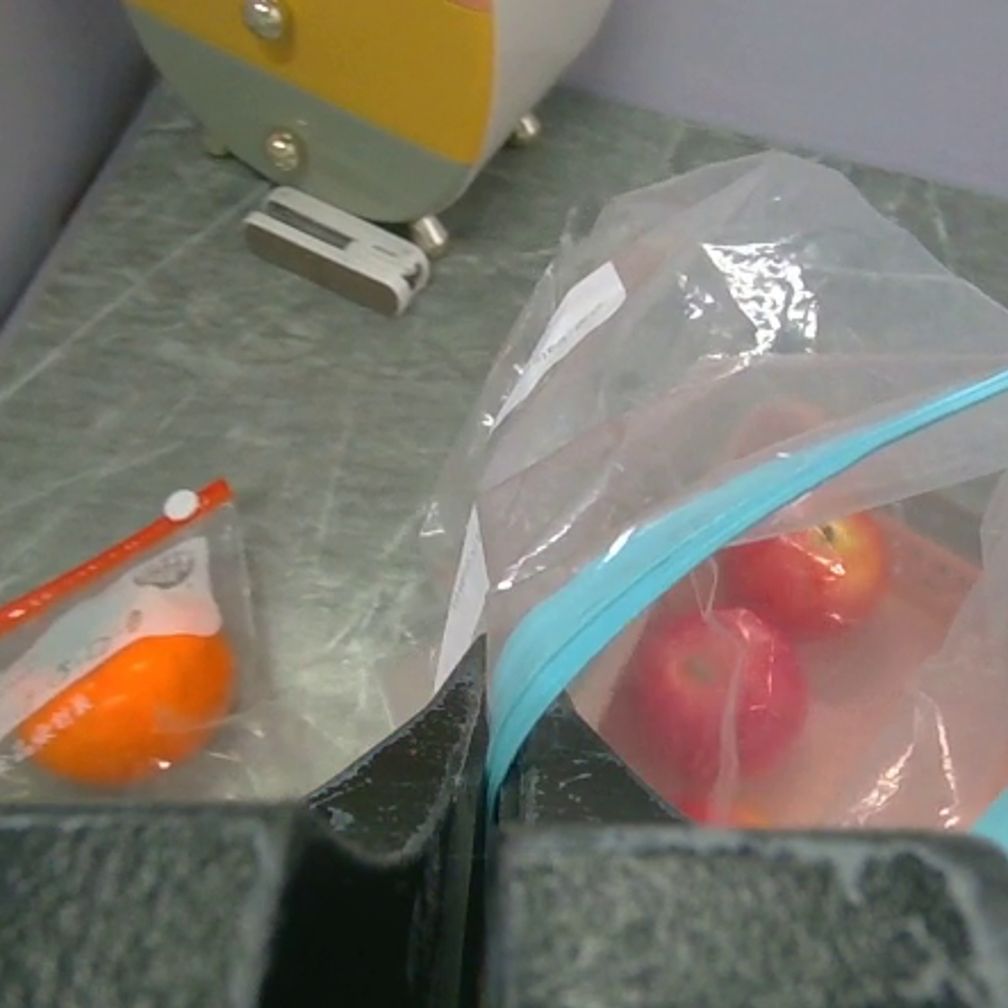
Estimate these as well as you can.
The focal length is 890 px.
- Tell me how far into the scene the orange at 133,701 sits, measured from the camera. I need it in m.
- ~0.329 meters
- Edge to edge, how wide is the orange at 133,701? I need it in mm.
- ~48 millimeters
